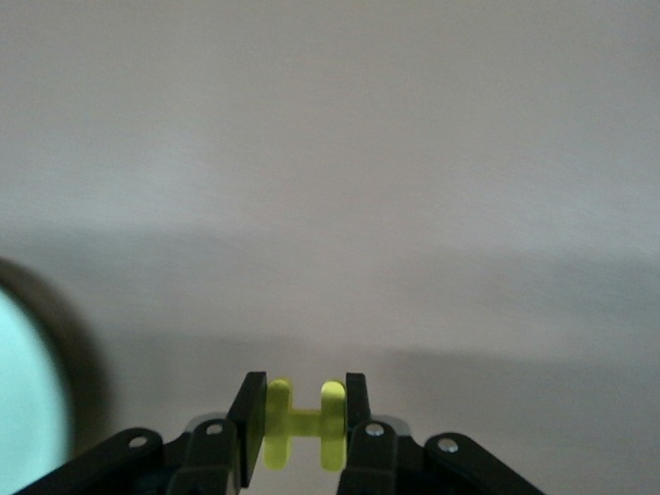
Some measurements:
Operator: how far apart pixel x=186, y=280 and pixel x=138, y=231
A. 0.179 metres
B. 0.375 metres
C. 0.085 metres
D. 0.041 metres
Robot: D
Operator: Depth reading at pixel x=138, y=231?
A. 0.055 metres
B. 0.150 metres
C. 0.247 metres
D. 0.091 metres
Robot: C
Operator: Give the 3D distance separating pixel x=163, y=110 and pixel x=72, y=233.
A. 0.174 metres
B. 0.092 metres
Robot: B
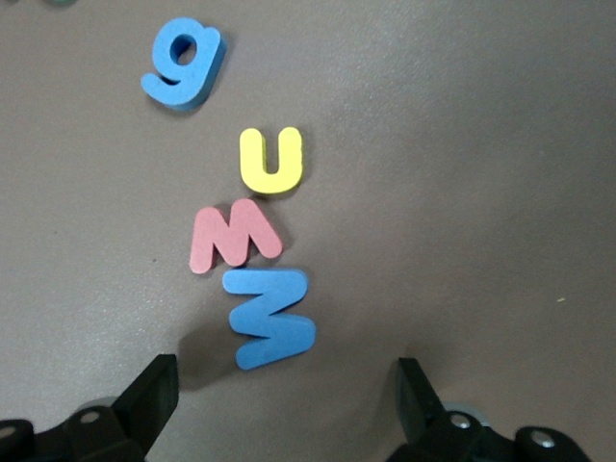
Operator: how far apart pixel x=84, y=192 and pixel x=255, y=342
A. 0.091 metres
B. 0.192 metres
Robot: A
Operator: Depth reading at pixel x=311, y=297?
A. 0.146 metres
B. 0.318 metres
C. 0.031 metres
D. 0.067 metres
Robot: A
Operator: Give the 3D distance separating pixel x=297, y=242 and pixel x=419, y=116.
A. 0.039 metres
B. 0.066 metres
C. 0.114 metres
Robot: B
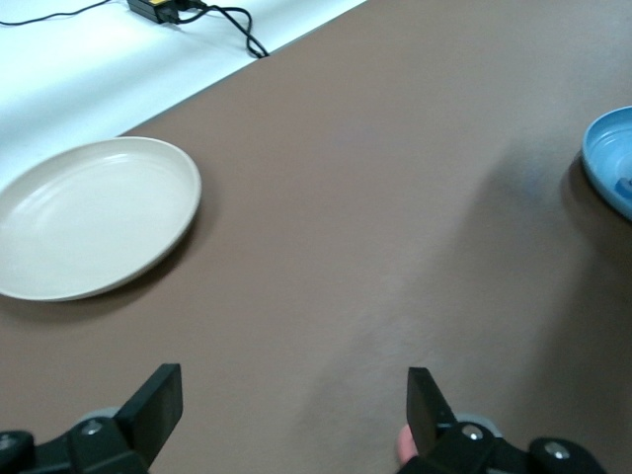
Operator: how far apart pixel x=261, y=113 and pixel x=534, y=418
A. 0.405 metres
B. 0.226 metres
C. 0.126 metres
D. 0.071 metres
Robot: A
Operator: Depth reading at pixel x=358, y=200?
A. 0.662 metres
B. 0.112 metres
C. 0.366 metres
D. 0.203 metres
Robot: C
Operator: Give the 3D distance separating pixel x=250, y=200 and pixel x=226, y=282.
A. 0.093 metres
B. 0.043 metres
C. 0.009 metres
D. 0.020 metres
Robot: A
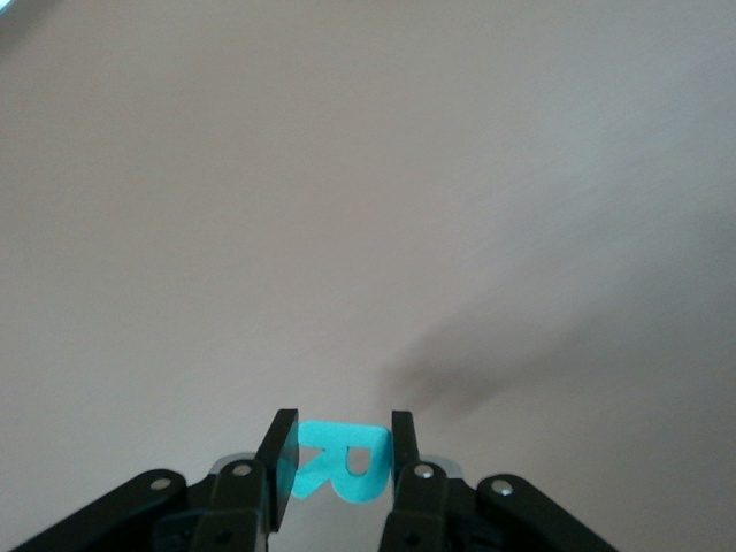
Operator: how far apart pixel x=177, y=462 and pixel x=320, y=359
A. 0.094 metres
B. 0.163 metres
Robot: A
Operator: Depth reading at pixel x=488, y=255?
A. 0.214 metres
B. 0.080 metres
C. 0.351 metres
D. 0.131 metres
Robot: A
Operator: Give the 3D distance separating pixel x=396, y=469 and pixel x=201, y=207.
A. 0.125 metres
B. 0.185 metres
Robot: B
